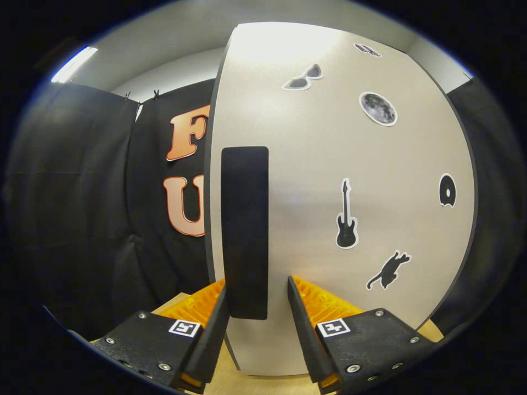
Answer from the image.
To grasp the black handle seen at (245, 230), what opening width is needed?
Roughly 3.2cm.

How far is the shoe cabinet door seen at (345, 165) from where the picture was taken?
Roughly 13.8cm.

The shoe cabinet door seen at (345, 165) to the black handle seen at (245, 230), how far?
Roughly 10.2cm.

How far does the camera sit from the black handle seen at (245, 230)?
Roughly 12.3cm.

